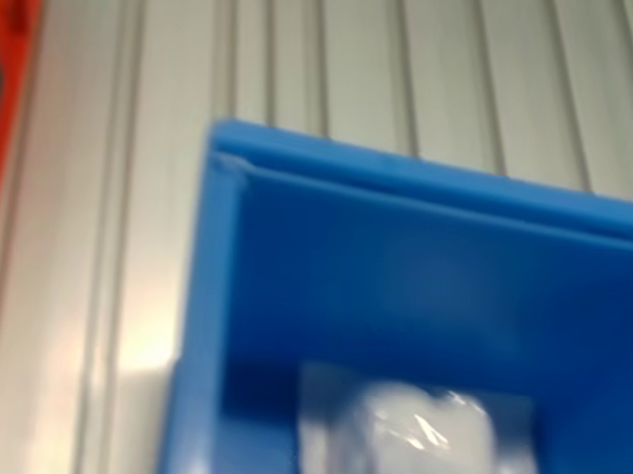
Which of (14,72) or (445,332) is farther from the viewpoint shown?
(14,72)

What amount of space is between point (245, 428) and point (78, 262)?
8.6cm

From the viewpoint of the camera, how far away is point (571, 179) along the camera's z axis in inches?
16.31

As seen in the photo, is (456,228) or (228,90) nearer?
(456,228)

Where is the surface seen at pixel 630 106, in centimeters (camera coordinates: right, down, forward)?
(15.0, -6.3, 44.5)

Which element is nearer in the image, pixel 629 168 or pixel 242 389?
pixel 242 389

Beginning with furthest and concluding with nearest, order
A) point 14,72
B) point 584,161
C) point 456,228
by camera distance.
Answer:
1. point 584,161
2. point 14,72
3. point 456,228

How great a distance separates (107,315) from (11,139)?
0.080 metres

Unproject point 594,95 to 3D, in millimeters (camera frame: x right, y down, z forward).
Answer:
(132, -67, 442)

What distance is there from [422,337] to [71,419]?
11.9 centimetres

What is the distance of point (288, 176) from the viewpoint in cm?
23.4

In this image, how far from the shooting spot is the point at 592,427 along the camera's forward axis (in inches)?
12.09

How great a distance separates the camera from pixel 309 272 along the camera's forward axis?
273 millimetres

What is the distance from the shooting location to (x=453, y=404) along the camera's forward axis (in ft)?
1.009

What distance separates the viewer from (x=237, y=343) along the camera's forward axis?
1.042ft

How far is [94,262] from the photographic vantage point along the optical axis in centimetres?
34.1

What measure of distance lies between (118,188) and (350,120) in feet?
0.345

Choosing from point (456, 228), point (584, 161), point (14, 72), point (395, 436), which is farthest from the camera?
point (584, 161)

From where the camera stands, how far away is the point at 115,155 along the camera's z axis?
0.364 m

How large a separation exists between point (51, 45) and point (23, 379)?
0.467 feet

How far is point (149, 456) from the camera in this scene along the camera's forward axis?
313 millimetres

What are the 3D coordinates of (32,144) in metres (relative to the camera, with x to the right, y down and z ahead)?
(-0.108, -0.035, 0.357)

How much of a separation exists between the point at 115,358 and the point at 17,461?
0.149 feet
